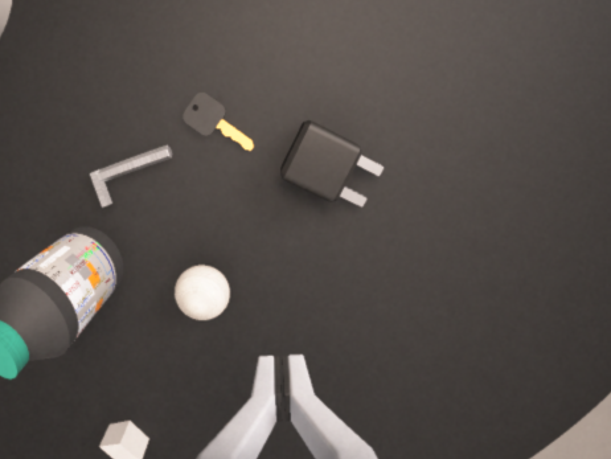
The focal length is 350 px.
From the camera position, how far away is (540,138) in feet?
0.737

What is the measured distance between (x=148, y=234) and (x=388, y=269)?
17.4cm

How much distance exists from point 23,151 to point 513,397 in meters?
0.531

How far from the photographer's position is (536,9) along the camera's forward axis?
0.623ft

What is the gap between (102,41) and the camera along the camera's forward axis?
184mm

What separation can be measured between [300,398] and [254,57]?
188 mm

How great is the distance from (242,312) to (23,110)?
0.760ft

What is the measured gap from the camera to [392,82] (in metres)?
0.208

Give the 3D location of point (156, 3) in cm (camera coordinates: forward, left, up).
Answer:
(17.9, 9.3, 14.5)

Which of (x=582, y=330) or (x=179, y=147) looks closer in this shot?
(x=179, y=147)

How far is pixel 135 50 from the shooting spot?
18.9 centimetres

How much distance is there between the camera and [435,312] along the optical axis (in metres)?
0.271

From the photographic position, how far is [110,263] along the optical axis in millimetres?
221

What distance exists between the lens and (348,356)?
0.920 feet

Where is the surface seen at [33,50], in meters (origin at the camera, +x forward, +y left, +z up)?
(0.179, 0.196, 0.129)

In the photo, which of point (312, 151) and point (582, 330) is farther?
point (582, 330)

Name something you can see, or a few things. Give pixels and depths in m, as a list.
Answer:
- ball [201,292]: 0.213 m
- bottle [50,300]: 0.154 m
- hex key [126,168]: 0.209 m
- plug [324,163]: 0.198 m
- block [124,442]: 0.281 m
